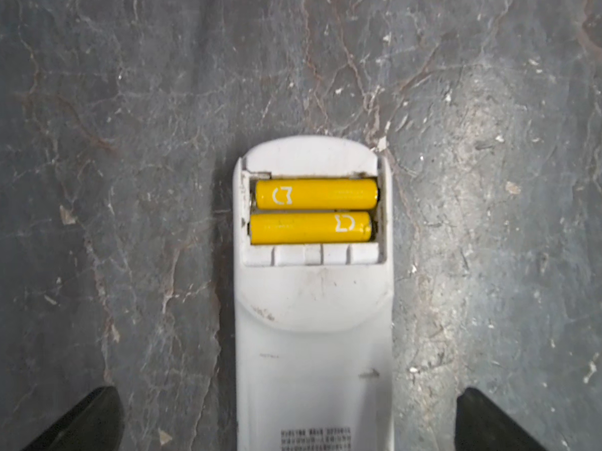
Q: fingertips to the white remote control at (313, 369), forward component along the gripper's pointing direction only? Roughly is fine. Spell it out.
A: two centimetres
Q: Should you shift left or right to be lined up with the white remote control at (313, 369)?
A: right
